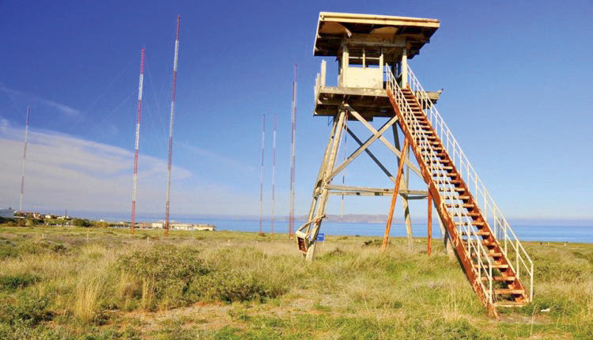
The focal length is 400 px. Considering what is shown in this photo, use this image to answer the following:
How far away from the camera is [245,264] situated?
15.3m

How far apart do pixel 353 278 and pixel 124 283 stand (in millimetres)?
7292

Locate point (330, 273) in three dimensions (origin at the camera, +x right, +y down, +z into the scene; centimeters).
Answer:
(126, 378, 1450)

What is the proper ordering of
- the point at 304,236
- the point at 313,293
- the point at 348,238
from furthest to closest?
the point at 348,238
the point at 304,236
the point at 313,293

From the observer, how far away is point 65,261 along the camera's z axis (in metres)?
15.8

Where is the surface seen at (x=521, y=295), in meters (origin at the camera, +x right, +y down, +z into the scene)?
(5.71, 3.18, 10.05)

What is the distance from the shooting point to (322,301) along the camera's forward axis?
1060 centimetres

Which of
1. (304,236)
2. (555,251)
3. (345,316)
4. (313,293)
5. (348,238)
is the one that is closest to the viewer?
(345,316)

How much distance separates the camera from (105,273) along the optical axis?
11.7 m

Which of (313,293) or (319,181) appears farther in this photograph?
(319,181)

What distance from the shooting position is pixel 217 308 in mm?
9961

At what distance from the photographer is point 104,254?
18.2 m

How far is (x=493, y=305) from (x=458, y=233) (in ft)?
8.49

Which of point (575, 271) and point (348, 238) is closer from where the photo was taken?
point (575, 271)

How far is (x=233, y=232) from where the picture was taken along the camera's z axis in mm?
69188

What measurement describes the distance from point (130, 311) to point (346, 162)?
36.8ft

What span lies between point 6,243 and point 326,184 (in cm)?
2171

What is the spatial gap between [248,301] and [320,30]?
1313cm

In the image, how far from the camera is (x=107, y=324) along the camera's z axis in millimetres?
8375

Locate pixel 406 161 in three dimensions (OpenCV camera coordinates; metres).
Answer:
(4.92, -0.37, 17.80)

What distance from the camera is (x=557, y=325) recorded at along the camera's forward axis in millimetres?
8375

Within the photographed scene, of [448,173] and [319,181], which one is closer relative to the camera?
[448,173]

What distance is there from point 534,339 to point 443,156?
8.19 meters
